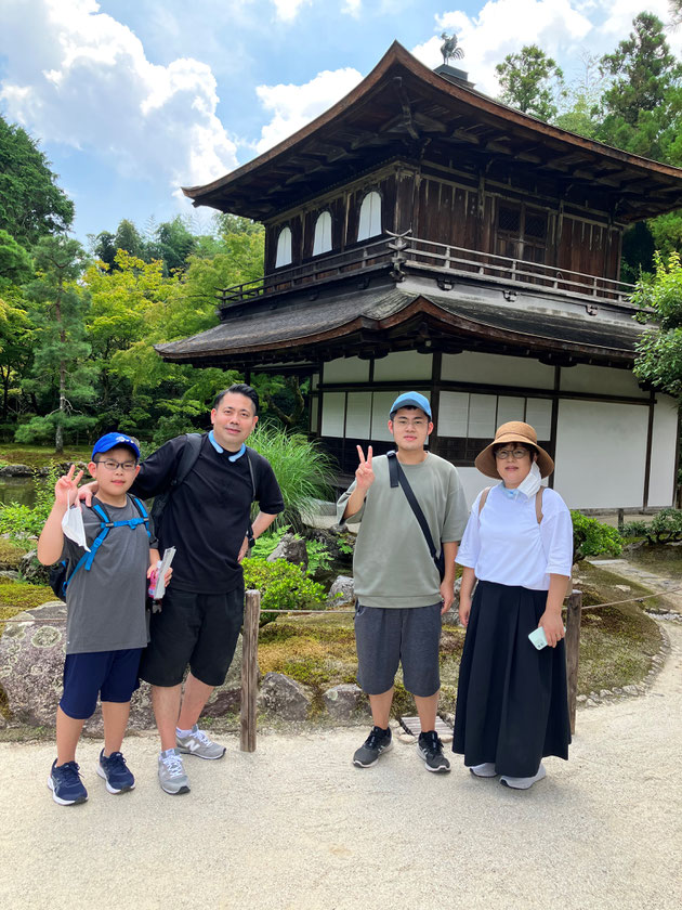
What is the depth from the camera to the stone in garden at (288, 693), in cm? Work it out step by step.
Opposite edges: (258, 699), (311, 699)
True size across the view ≈ 32.6 cm
Size in pixels = 311 − 258 = 53 px
Focal length ≈ 620 px
Distance = focal length × true size ÷ size in pixels = 620 × 32.6 ÷ 53 = 381.4 cm
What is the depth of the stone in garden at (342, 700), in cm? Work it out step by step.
Opposite edges: (323, 703), (366, 703)
True size across the view ≈ 26.8 cm
Size in pixels = 366 − 323 = 43 px
Distance = focal length × true size ÷ size in pixels = 620 × 26.8 ÷ 43 = 386.4 cm
